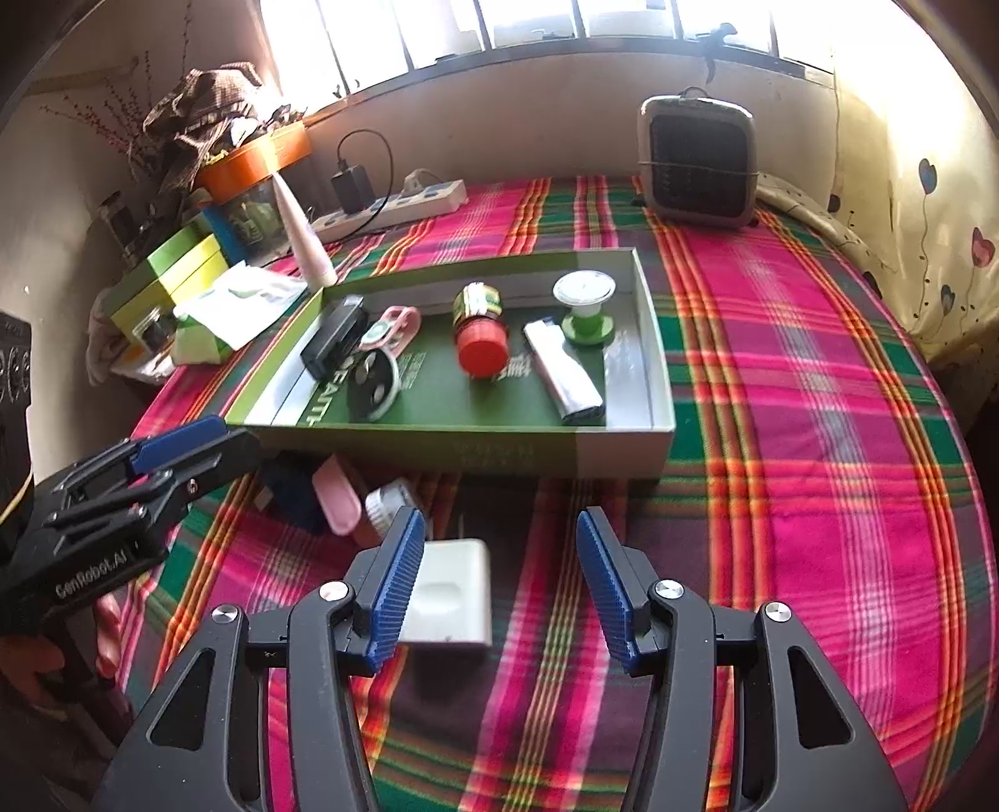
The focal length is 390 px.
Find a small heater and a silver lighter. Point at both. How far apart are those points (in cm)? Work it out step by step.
Small heater: at (695, 142), depth ≈ 24.5 cm
Silver lighter: at (574, 393), depth ≈ 18.2 cm
Offset in the image plane ≈ 27.7 cm
Depth offset = 24.5 - 18.2 = 6.3 cm
Distance = √(offset in the image plane² + depth offset²) = √(27.7² + 6.3²) = 28.4 cm
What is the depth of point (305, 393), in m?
0.244
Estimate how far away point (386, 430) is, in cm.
15.8
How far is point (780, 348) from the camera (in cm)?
19.0
